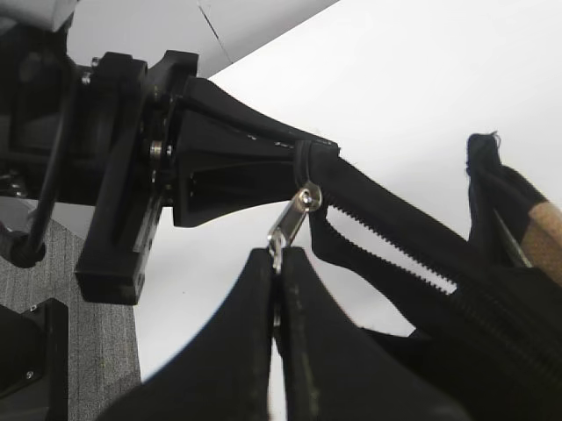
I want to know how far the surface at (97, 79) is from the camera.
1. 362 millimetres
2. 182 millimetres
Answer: 2.
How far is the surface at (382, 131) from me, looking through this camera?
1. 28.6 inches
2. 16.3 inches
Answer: 2.
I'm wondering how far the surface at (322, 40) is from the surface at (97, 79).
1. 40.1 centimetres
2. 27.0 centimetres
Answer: 1.
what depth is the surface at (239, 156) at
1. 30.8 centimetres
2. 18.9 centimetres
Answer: 2.
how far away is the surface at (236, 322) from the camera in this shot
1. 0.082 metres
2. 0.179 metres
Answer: 1.
